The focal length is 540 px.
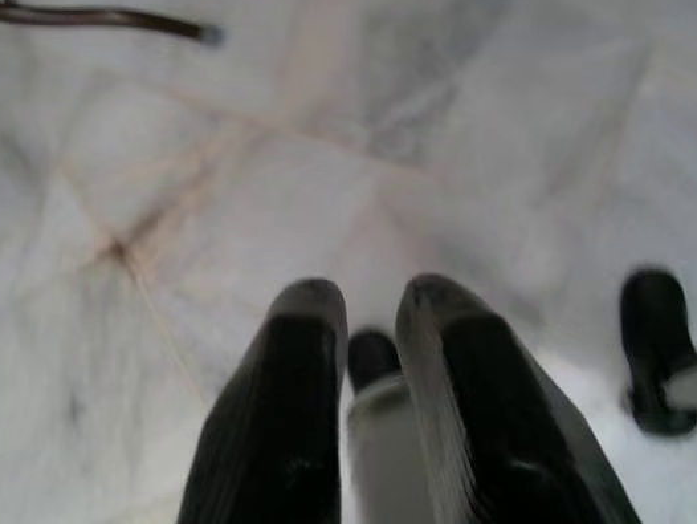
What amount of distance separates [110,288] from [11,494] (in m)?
0.300

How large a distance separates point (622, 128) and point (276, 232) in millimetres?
433

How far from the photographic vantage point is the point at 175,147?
689 millimetres

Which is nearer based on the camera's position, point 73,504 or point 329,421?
point 329,421

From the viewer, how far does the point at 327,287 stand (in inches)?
3.74

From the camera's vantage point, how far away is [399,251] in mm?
656

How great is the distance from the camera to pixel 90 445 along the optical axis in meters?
0.679

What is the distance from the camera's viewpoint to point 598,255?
63.8 cm

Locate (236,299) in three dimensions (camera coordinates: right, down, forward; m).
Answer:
(-0.141, 0.047, 0.671)

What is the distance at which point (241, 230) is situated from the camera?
67.3 cm

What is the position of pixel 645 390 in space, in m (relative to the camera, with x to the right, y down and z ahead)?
(0.325, 0.141, 0.596)

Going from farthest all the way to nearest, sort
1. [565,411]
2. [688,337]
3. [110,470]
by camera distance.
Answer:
[110,470]
[688,337]
[565,411]

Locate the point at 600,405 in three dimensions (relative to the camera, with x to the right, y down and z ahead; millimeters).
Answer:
(292, 166, 629)

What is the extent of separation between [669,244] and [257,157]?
50.3cm

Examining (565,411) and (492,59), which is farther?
(492,59)

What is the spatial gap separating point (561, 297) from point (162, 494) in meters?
0.546

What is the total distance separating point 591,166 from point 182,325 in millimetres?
536

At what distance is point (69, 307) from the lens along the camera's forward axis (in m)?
0.691

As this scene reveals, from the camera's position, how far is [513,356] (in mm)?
70

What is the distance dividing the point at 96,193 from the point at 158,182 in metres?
0.091

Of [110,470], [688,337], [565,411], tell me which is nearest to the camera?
[565,411]

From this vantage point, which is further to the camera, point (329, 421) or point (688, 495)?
point (688, 495)

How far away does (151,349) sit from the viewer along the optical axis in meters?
0.677
